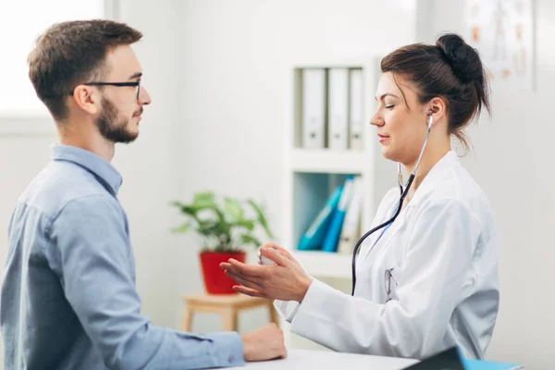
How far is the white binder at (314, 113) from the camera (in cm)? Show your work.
Opposite edges: (313, 68), (312, 148)
Real size ≈ 36.1 cm
Size in the image = √((313 - 312)² + (148 - 68)²) = 80 px
Focal length ≈ 820 px
Depth = focal length · real size / size in the image = 820 · 36.1 / 80 = 370.0 cm
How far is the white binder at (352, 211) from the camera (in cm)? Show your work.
Opposite edges: (360, 176), (342, 254)
Real size ≈ 35.3 cm
Size in the image = √((360 - 342)² + (254 - 176)²) = 80 px
Depth = focal length · real size / size in the image = 820 · 35.3 / 80 = 361.8 cm
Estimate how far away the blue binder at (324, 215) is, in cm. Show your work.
Opposite edges: (339, 186), (307, 250)
Real size ≈ 32.9 cm
Size in the image = √((339 - 307)² + (250 - 186)²) = 72 px
Depth = focal length · real size / size in the image = 820 · 32.9 / 72 = 374.7 cm
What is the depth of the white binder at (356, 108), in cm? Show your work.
Opposite edges: (356, 68), (356, 149)
Real size ≈ 35.9 cm
Size in the image = 149 - 68 = 81 px
Depth = focal length · real size / size in the image = 820 · 35.9 / 81 = 363.4 cm
